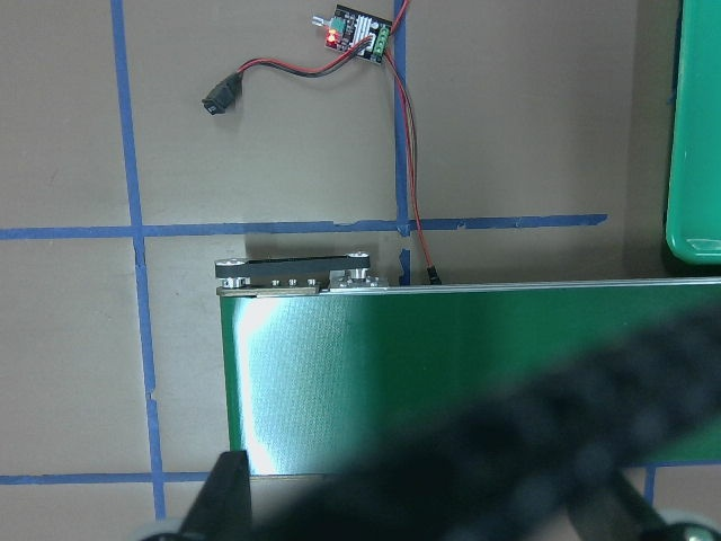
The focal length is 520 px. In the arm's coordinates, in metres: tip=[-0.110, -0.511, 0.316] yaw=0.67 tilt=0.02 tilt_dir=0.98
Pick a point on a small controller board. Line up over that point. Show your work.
Small controller board: at (349, 27)
Where the gripper would land: (374, 311)
Gap right in the picture: about -0.014 m
Gap up in the picture: about 0.235 m
Picture right, in the arm's axes = (cos(yaw), sin(yaw)) = (cos(0.67), sin(0.67)) = (0.784, 0.621)
Picture up, in the arm's axes = (-sin(yaw), cos(yaw)) = (-0.621, 0.784)
Move = gap right * picture right + gap up * picture up = -0.014 * (0.784, 0.621) + 0.235 * (-0.621, 0.784) = (-0.157, 0.176) m
Target = tip + move = (-0.110, -0.511) + (-0.157, 0.176) = (-0.267, -0.335) m
Distance to move = sqrt((-0.157)^2 + 0.176^2) = 0.236 m
Lined up already (within 0.02 m)? 0.236 >= 0.02, so no
